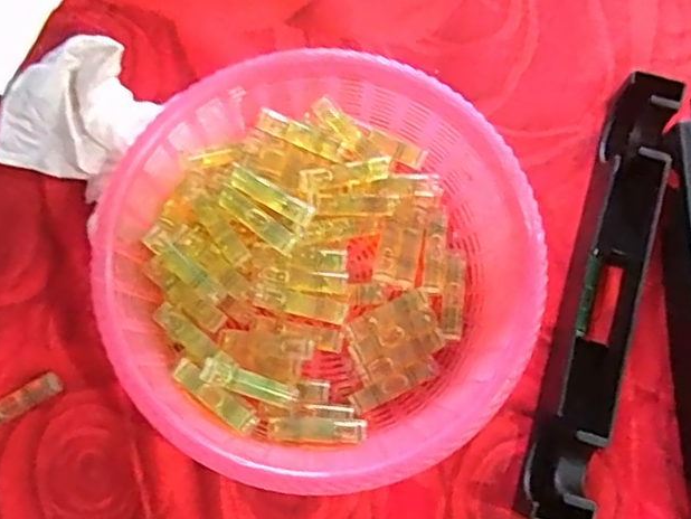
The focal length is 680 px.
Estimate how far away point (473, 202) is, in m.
0.257
